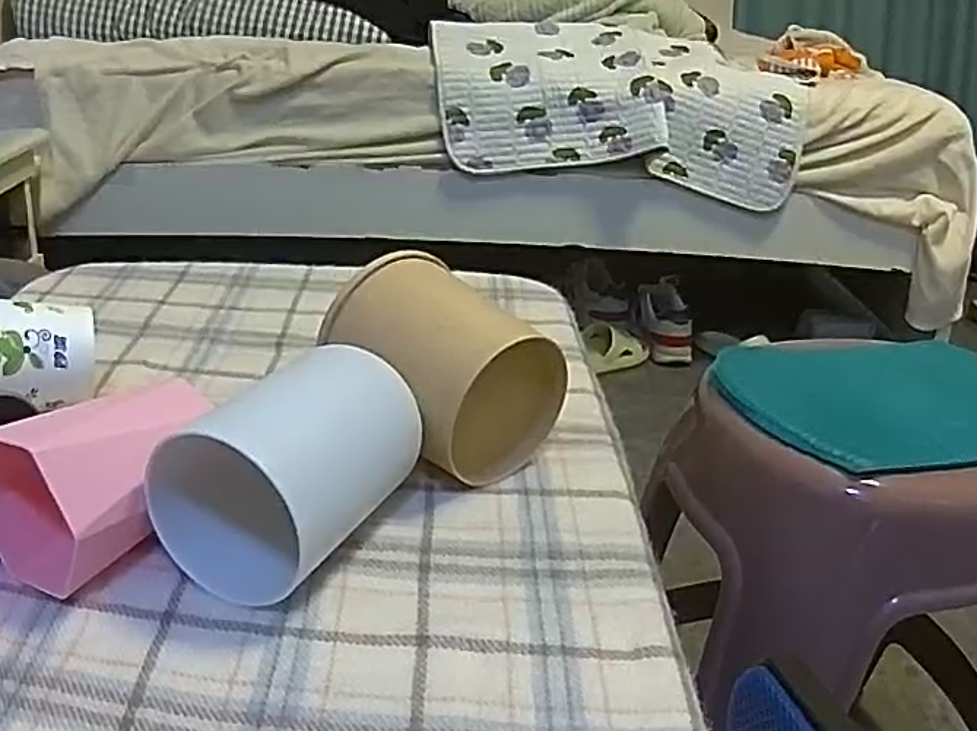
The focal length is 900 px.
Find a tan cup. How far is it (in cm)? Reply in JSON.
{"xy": [453, 362], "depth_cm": 36.9}
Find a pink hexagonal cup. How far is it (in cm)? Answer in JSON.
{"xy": [83, 486], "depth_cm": 30.9}
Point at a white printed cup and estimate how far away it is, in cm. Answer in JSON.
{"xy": [16, 331], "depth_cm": 42.5}
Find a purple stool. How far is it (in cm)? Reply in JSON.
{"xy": [871, 495], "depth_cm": 48.7}
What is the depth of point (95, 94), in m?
1.530
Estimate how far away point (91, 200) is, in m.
1.594
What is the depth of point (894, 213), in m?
1.452
